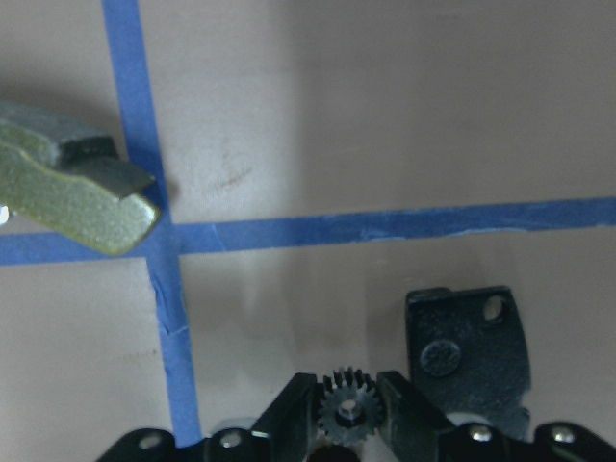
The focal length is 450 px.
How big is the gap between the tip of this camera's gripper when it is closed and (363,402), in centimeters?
3.0

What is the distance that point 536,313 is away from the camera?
158 millimetres

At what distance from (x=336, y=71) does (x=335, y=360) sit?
0.317 ft

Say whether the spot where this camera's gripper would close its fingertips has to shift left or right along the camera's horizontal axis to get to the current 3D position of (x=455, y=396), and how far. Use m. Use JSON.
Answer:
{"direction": "right", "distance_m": 0.037}

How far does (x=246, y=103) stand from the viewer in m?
0.133

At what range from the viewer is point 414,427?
0.370 feet

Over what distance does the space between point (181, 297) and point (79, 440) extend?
6.9cm

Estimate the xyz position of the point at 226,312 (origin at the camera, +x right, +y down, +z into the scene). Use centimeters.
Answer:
(-2.8, 2.7, 15.1)

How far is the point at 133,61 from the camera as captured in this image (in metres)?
0.128

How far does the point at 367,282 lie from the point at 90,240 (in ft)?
0.282

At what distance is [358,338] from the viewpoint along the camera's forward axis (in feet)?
0.514

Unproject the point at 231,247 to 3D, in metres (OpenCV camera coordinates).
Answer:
(-0.026, 0.005, 0.145)

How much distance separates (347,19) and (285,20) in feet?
0.059

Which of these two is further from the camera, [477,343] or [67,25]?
[477,343]

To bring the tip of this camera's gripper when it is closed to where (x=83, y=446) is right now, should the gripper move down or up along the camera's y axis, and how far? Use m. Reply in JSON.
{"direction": "down", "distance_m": 0.020}

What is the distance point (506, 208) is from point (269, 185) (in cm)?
7.8

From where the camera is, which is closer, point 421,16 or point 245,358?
point 421,16

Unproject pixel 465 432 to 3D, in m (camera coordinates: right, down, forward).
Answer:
(0.038, 0.049, 0.108)

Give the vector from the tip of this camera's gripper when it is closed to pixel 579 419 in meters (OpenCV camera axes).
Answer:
(0.092, 0.015, 0.012)

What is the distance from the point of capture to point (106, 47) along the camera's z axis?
12.7 cm

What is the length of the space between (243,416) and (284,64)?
121mm

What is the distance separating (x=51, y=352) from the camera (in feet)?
0.496

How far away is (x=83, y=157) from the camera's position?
0.387ft

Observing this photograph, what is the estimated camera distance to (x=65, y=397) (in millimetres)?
156
